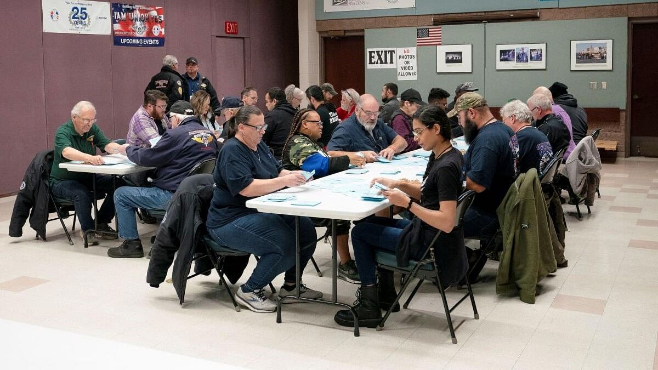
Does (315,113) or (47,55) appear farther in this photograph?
(47,55)

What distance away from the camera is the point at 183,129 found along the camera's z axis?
5395 mm

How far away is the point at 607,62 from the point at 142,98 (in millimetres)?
7279

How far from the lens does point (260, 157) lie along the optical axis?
14.1 ft

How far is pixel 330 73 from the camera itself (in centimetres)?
1359

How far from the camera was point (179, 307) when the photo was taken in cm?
435

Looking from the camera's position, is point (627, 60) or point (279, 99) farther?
point (627, 60)

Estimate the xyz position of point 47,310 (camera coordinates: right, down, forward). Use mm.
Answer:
(-1769, 789, 4320)

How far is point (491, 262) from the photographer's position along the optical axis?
5.38 m

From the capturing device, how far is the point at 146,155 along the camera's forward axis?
17.4 ft

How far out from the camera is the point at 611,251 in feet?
18.2

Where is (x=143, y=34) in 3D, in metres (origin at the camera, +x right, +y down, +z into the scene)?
(-2.80, -2.27, 10.40)

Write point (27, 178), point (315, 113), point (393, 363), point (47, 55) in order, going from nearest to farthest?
point (393, 363), point (315, 113), point (27, 178), point (47, 55)

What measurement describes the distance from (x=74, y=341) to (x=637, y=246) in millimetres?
5066

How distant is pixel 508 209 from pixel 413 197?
2.18ft

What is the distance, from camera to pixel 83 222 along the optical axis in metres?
6.01

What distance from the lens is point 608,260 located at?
5.31 metres

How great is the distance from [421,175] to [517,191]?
0.78 meters

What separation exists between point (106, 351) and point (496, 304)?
3100mm

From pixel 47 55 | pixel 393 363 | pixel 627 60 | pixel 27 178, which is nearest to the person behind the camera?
pixel 393 363

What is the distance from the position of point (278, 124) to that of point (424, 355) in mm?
3785

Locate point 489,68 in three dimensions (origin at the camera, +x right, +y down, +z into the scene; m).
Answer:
(2.74, -1.99, 11.73)

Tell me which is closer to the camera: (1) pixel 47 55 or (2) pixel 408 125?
(2) pixel 408 125
